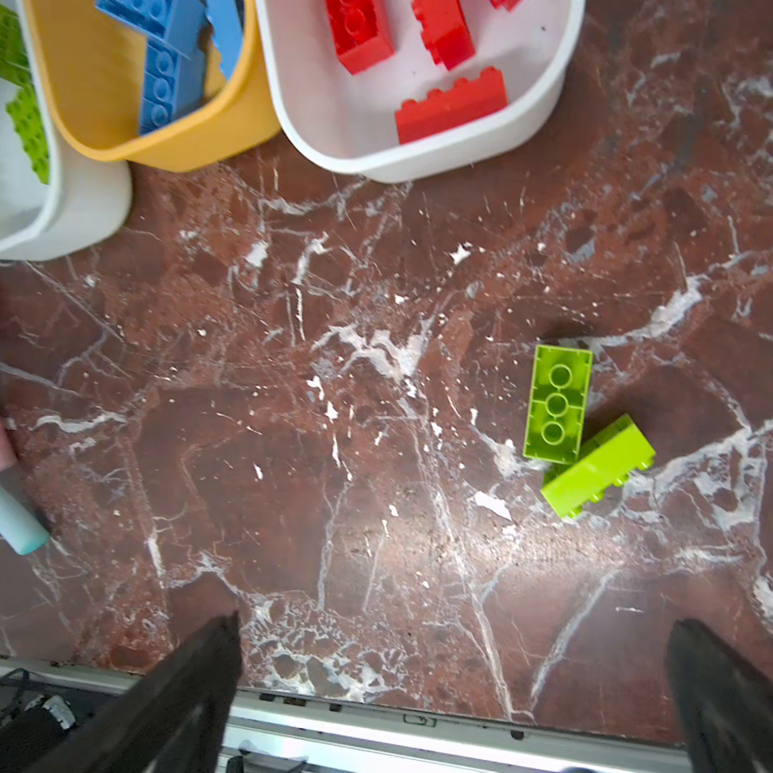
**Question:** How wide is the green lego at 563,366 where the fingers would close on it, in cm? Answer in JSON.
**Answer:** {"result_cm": 3.2}

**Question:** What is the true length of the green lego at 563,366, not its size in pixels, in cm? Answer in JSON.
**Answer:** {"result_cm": 6.4}

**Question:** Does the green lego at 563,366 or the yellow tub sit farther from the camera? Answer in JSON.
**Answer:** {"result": "yellow tub"}

